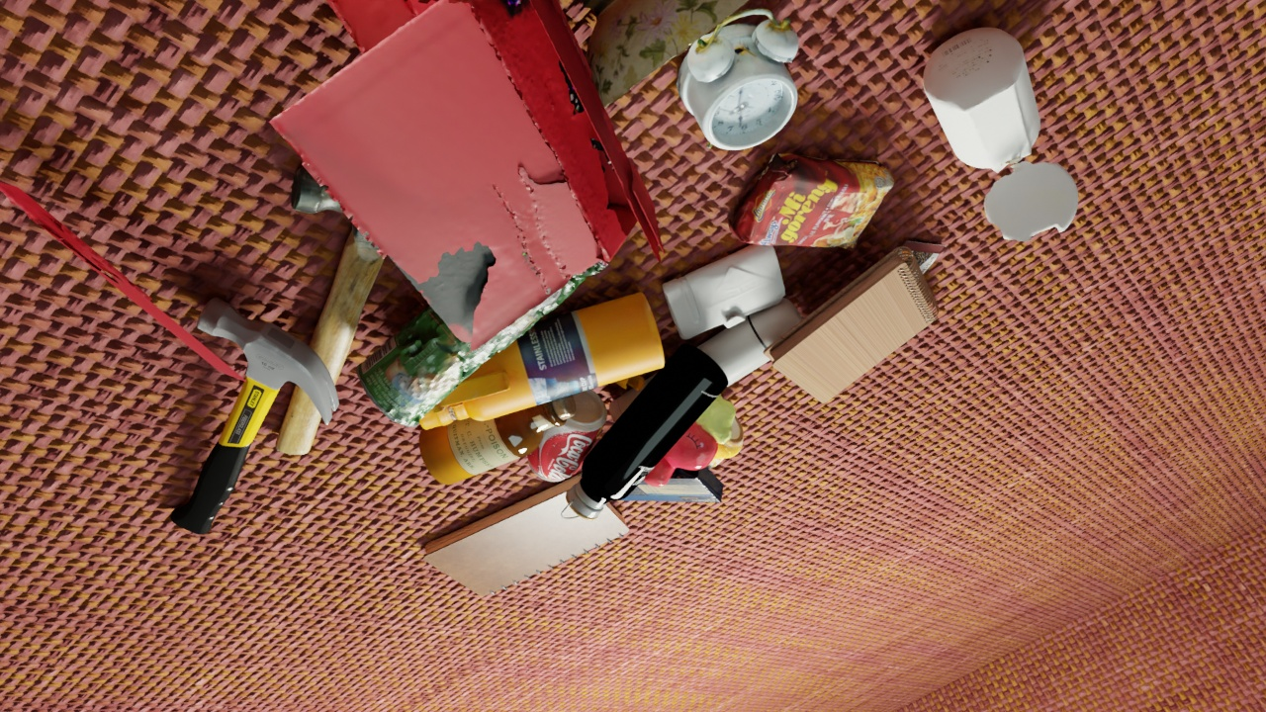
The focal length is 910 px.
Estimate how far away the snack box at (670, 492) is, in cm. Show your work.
Edges: (624, 495), (722, 495)
True size across the view ≈ 11.5 cm
Size in the image = 722 - 624 = 98 px
Depth = focal length · true size / size in the image = 910 · 11.5 / 98 = 106.8 cm
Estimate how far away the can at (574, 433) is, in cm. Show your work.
Edges: (596, 392), (542, 480)
True size across the view ≈ 10.9 cm
Size in the image = √((596 - 542)² + (480 - 392)²) = 103 px
Depth = focal length · true size / size in the image = 910 · 10.9 / 103 = 96.3 cm
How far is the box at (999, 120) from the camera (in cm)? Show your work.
Edges: (959, 33), (1038, 234)
True size across the view ≈ 17.7 cm
Size in the image = √((1038 - 959)² + (234 - 33)²) = 216 px
Depth = focal length · true size / size in the image = 910 · 17.7 / 216 = 74.6 cm
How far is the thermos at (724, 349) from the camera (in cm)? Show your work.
Edges: (615, 420), (799, 313)
True size across the view ≈ 22.4 cm
Size in the image = √((799 - 615)² + (420 - 313)²) = 213 px
Depth = focal length · true size / size in the image = 910 · 22.4 / 213 = 95.7 cm
